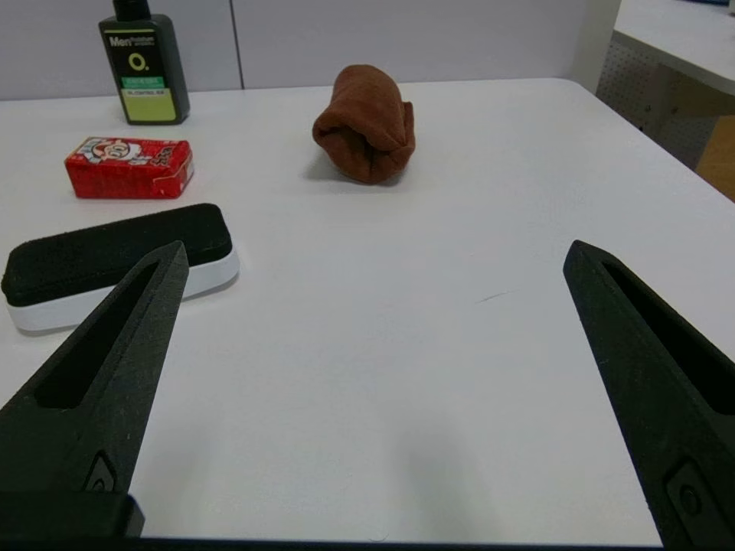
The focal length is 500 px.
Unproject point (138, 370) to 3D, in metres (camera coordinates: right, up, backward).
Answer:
(-0.042, -0.017, -0.088)

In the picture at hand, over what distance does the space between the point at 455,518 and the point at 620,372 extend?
11.9 cm

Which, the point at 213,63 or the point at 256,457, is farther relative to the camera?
the point at 213,63

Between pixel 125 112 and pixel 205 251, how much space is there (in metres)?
0.328

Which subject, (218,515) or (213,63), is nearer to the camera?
(218,515)

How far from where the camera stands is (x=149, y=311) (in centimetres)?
9.3

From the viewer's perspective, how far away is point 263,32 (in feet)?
1.858

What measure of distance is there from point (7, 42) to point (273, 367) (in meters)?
0.585

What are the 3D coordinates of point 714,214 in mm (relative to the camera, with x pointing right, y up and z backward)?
(250, 44, -376)

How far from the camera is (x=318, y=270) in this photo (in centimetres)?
31.5

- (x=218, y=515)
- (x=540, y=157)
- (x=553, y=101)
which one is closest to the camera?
(x=218, y=515)

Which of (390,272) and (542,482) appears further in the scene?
(390,272)

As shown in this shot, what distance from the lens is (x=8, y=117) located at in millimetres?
544

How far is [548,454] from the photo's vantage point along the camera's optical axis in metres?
0.213

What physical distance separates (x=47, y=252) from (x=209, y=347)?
11.0cm

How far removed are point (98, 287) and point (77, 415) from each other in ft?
0.709

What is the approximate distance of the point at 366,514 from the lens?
0.622 feet

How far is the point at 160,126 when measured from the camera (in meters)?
0.515

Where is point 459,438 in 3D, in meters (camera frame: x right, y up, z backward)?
(0.040, -0.071, -0.218)

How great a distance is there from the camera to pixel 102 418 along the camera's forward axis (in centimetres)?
7.2

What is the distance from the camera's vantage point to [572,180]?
41.6cm

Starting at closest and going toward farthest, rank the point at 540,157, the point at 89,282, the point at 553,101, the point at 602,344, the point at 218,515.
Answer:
1. the point at 602,344
2. the point at 218,515
3. the point at 89,282
4. the point at 540,157
5. the point at 553,101

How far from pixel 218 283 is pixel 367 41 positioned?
1.358ft
